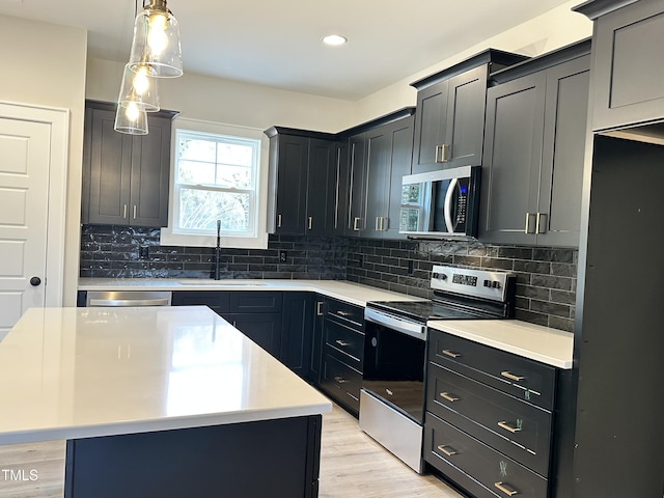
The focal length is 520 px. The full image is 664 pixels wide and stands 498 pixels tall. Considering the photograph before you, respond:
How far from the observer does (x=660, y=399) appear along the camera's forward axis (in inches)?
85.5

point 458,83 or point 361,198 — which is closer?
point 458,83

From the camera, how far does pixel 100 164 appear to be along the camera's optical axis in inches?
159

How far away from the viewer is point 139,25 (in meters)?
1.62

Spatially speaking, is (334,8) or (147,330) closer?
(147,330)

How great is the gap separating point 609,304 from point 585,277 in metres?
0.17

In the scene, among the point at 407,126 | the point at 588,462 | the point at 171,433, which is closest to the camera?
the point at 171,433

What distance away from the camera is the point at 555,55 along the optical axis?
8.23 feet

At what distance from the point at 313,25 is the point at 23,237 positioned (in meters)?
2.46

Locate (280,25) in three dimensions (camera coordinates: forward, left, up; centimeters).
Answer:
(341, 34, 148)

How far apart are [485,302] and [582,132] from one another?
4.07ft

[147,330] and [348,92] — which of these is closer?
[147,330]

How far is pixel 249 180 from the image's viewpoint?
16.3 feet

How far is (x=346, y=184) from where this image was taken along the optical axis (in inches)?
186

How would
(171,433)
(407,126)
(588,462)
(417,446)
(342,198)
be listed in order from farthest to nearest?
(342,198)
(407,126)
(417,446)
(588,462)
(171,433)

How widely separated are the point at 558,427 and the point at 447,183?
1.57m

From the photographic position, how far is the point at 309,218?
4.79 meters

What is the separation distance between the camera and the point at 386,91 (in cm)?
471

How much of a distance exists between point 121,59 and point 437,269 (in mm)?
3081

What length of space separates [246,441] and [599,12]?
200cm

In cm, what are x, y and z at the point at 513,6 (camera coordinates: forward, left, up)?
(295, -104, 139)

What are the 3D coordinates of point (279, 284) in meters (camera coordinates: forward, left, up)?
(4.54, 0.46, -0.32)

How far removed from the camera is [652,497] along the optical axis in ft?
7.20
